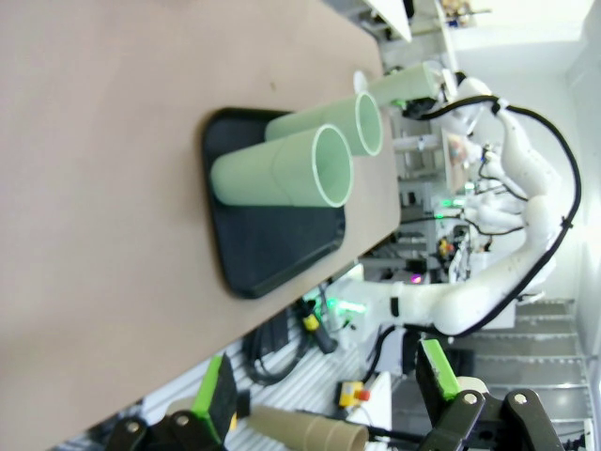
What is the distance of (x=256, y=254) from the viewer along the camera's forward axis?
18.99 inches

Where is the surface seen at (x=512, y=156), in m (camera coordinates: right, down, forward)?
(0.571, -0.202, 0.786)

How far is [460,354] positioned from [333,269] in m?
3.083

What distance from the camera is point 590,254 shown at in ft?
10.573

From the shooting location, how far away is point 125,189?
0.318m

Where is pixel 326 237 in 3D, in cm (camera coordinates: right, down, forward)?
(4.9, 1.1, 64.1)

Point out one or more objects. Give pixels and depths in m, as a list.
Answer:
- cups [283,172]: 0.340 m
- tray [272,239]: 0.515 m

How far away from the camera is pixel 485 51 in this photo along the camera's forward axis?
2.996m

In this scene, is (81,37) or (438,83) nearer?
(81,37)

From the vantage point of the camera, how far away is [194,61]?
0.388 metres

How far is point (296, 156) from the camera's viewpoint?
0.329m

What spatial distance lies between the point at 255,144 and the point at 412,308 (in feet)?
1.989

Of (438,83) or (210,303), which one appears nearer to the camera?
(210,303)

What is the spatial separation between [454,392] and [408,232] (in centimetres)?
239.7

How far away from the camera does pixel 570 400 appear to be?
266.7 centimetres

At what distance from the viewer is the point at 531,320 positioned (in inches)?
158.03

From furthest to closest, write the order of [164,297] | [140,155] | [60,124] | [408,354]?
1. [408,354]
2. [164,297]
3. [140,155]
4. [60,124]

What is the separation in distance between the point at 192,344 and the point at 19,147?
11.42 inches
